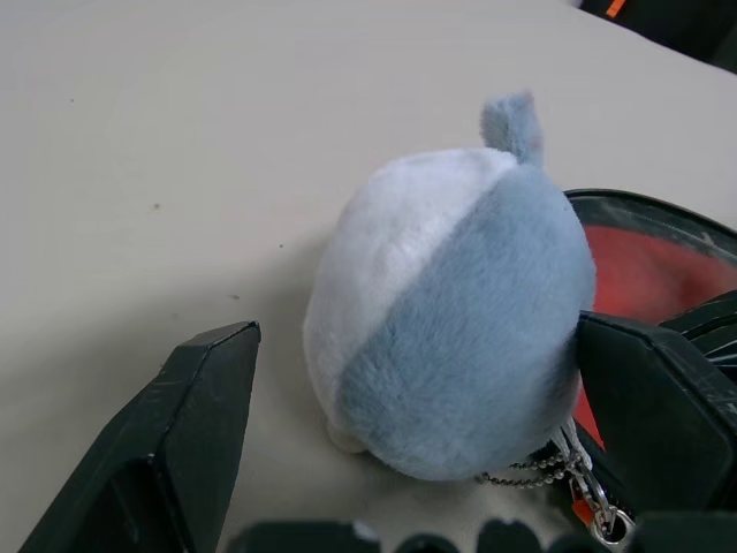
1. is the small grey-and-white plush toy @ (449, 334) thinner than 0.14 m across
yes
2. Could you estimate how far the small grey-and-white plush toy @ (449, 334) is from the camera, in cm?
About 8.1 cm from the camera.
